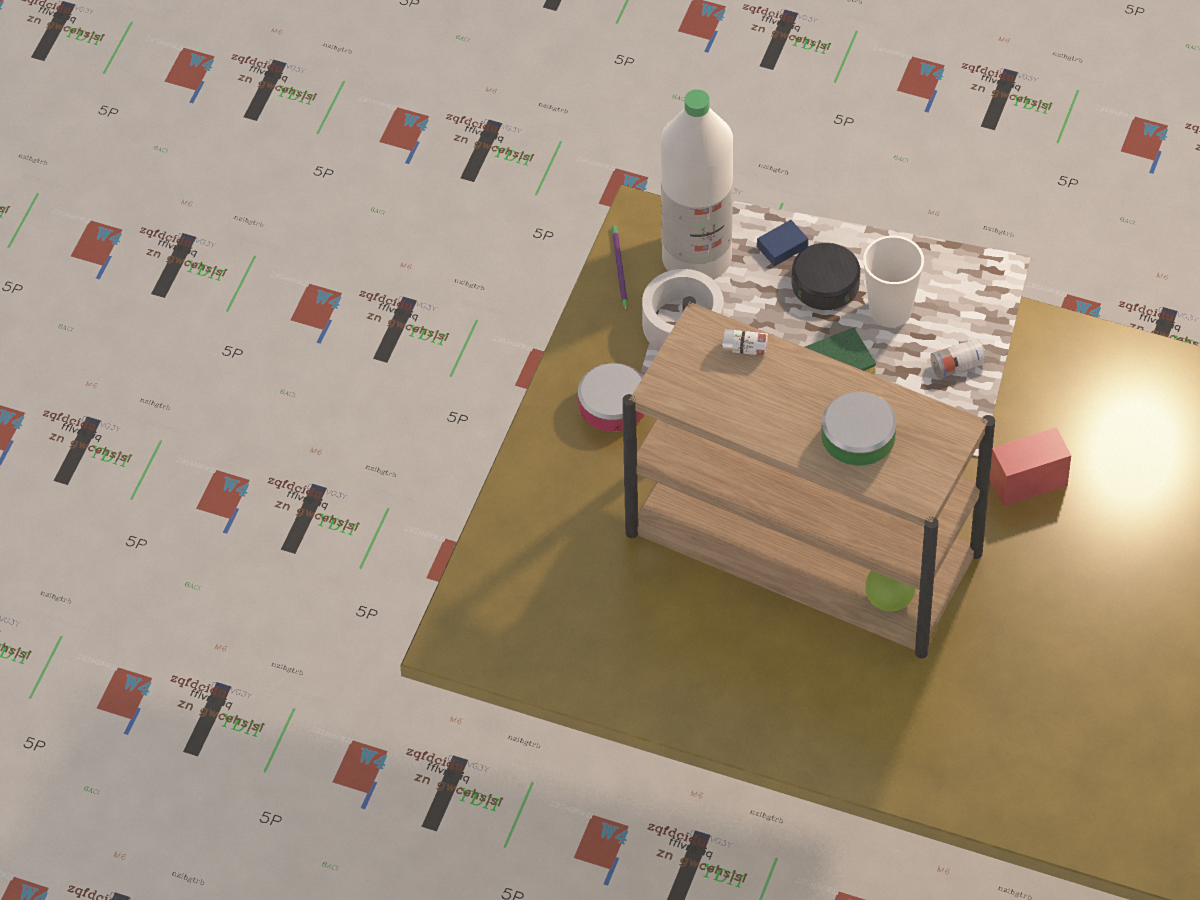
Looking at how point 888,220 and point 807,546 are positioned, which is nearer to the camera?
point 807,546

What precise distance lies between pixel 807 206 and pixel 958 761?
1780mm

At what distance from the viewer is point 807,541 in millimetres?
5272

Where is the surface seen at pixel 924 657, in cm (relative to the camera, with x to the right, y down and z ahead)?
(38.3, 24.5, 533.9)

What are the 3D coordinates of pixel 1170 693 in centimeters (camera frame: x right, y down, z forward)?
(66.9, 28.5, 530.7)

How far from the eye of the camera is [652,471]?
17.450 feet

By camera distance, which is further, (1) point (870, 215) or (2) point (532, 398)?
(1) point (870, 215)

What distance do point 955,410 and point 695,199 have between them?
50.0cm

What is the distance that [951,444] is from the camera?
5174 mm

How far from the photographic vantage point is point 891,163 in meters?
6.92

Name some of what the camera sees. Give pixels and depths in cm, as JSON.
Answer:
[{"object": "battery", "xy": [745, 342], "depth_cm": 523.1}, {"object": "bottle", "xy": [697, 189], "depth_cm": 549.6}]

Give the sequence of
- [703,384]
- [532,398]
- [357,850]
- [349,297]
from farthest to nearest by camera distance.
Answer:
[349,297] > [357,850] > [532,398] > [703,384]

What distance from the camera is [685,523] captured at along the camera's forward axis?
5434 mm

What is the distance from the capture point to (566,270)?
22.372 ft

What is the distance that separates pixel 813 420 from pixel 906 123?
1846mm

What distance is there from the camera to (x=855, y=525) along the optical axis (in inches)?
207.51

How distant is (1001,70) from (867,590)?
6.147 ft

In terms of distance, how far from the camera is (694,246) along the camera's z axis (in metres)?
5.59
